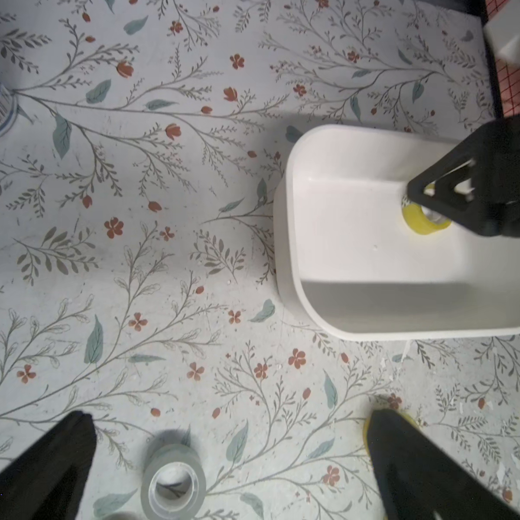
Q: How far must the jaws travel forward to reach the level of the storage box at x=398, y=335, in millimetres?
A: 109
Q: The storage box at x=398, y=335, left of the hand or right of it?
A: right
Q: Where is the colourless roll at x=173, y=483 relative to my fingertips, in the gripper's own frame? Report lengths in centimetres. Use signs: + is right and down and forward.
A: -4.3, 16.3, 6.8
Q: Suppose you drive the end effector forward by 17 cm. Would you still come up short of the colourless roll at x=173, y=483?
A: No.
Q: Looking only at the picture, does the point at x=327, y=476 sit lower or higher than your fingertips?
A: Lower.
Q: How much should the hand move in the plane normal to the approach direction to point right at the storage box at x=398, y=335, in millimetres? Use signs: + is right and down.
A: 128, 58
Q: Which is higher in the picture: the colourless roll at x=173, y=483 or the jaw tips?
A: The jaw tips.
